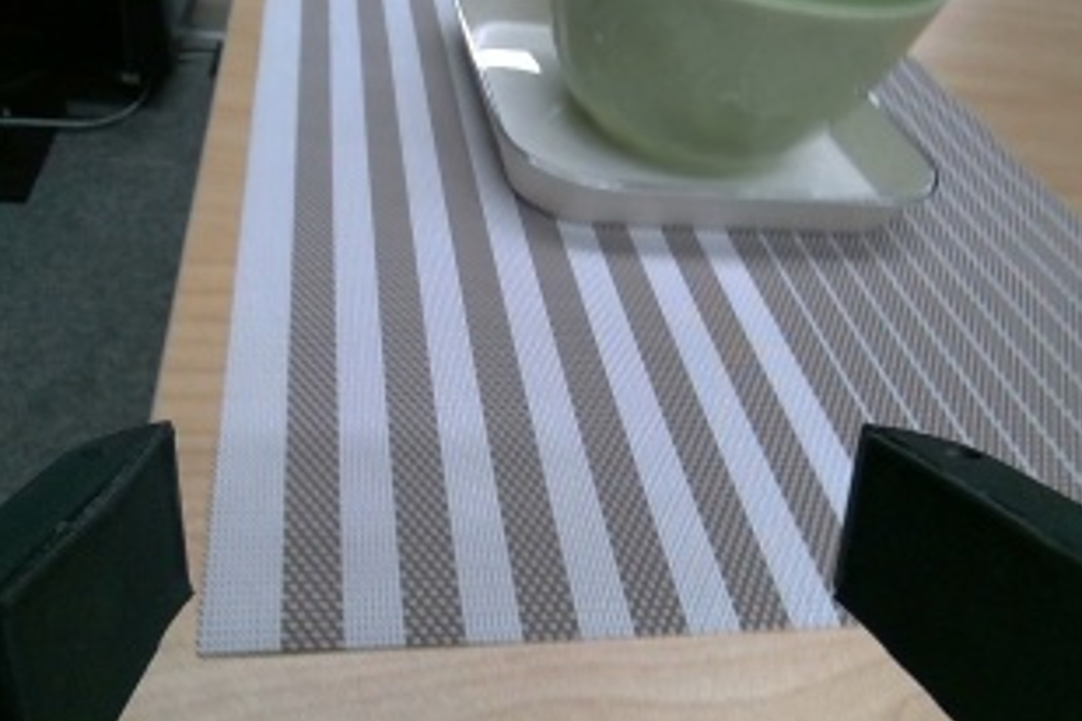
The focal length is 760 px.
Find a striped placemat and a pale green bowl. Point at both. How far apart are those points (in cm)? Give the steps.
Striped placemat: pixel (551, 404), depth ≈ 18.4 cm
Pale green bowl: pixel (709, 75), depth ≈ 21.0 cm
Gap in the image plane ≈ 10.3 cm
Depth gap = 21.0 − 18.4 = 2.6 cm
Total distance = √(gap in the image plane² + depth gap²) = √(10.3² + 2.6²) = 10.6 cm
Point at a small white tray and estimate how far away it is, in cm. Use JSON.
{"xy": [856, 173], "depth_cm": 27.4}
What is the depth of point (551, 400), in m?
0.185
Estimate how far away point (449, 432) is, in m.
0.174
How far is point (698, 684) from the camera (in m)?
0.144
